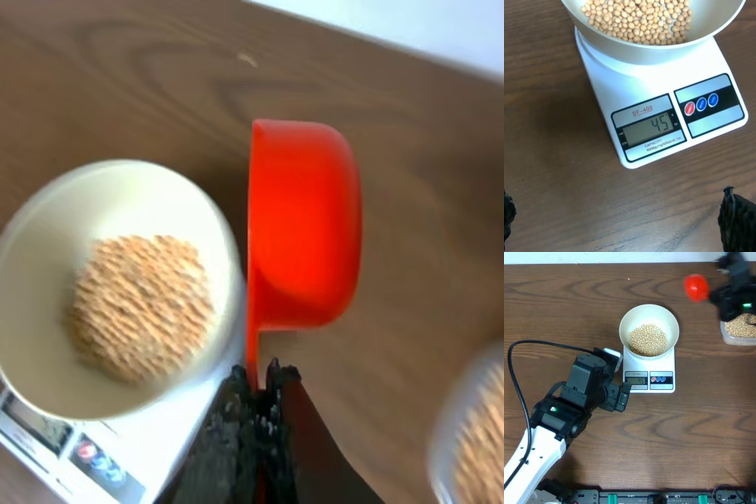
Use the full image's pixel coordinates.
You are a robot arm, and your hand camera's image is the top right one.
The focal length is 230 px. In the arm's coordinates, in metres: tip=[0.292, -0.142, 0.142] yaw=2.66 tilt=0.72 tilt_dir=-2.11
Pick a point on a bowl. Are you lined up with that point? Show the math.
Bowl: pixel (653, 28)
Where the gripper would land, going straight down: (609, 195)
Error right in the picture ≈ 0.041 m
Error up in the picture ≈ 0.168 m
Picture right, in the arm's axes = (cos(yaw), sin(yaw)) = (cos(2.66), sin(2.66)) = (-0.886, 0.463)
Picture up, in the arm's axes = (-sin(yaw), cos(yaw)) = (-0.463, -0.886)
Move = error right × picture right + error up × picture up = 0.041 × (-0.886, 0.463) + 0.168 × (-0.463, -0.886) = (-0.114, -0.130) m
New position = tip + move = (0.292, -0.142) + (-0.114, -0.130) = (0.178, -0.272) m
Distance to move = √((-0.114)² + (-0.130)²) = 0.173 m
Lined up (within 0.02 m)? 0.173 ≥ 0.02, so no
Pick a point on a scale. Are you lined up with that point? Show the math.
Scale: pixel (662, 105)
Where the gripper would land, going straight down: (609, 195)
Error right in the picture ≈ 0.054 m
Error up in the picture ≈ 0.094 m
Picture right, in the arm's axes = (cos(yaw), sin(yaw)) = (cos(2.66), sin(2.66)) = (-0.886, 0.463)
Picture up, in the arm's axes = (-sin(yaw), cos(yaw)) = (-0.463, -0.886)
Move = error right × picture right + error up × picture up = 0.054 × (-0.886, 0.463) + 0.094 × (-0.463, -0.886) = (-0.091, -0.058) m
New position = tip + move = (0.292, -0.142) + (-0.091, -0.058) = (0.201, -0.200) m
Distance to move = √((-0.091)² + (-0.058)²) = 0.108 m
Lined up (within 0.02 m)? 0.108 ≥ 0.02, so no
